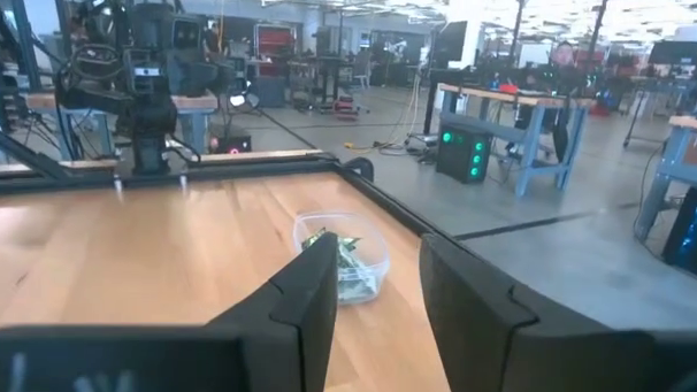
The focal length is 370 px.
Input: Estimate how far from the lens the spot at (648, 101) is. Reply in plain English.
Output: The estimated depth of the spot at (648, 101) from the camera is 14.1 feet.
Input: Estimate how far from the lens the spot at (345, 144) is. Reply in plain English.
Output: The estimated depth of the spot at (345, 144) from the camera is 14.3 feet.
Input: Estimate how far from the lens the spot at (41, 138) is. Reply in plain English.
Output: The estimated depth of the spot at (41, 138) from the camera is 5.6 feet.
